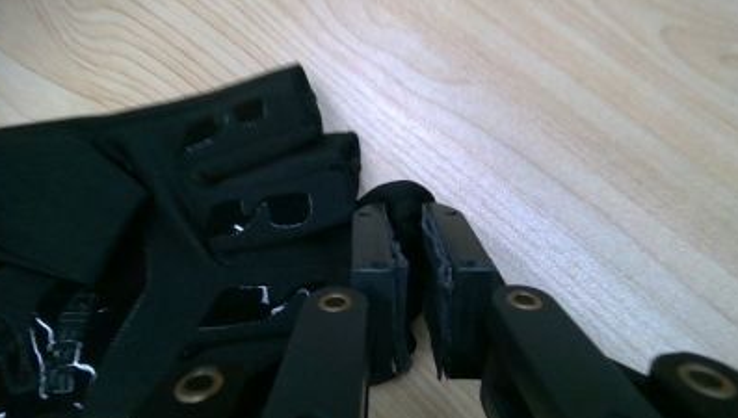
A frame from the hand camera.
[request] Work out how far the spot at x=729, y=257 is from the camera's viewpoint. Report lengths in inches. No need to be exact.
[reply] Somewhere near 4 in.
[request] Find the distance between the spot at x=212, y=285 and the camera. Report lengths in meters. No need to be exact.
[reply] 0.10 m from the camera.
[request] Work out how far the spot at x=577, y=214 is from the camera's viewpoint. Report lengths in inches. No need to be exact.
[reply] It's about 5 in away.
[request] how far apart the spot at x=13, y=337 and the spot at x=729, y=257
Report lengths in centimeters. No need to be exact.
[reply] My estimate is 19 cm.
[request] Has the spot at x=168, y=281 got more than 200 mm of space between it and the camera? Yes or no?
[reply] no
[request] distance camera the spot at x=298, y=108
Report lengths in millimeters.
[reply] The spot at x=298, y=108 sits about 116 mm away.
